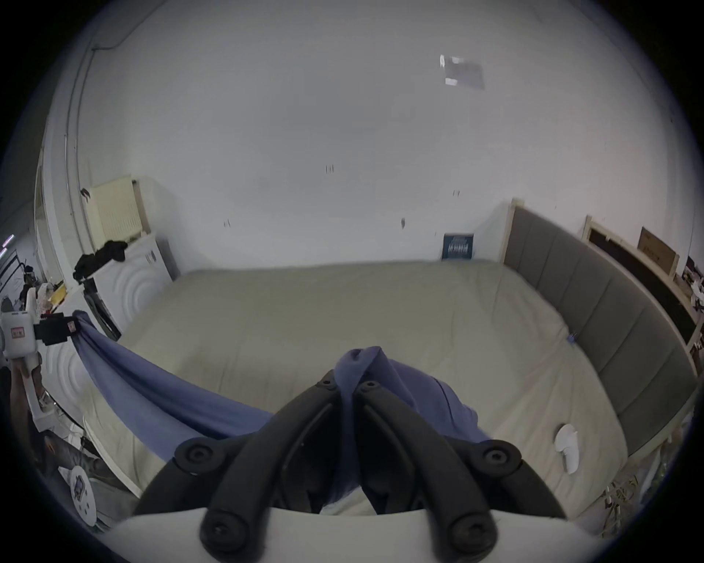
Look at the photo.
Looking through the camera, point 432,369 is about 49 cm away.
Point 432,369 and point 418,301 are 29 cm apart.
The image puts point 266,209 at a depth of 99 cm.
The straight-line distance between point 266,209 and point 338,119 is 57 cm.
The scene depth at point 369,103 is 70 cm.
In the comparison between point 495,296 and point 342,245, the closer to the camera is point 495,296.
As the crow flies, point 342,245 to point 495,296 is 76 cm.
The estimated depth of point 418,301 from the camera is 73 cm.
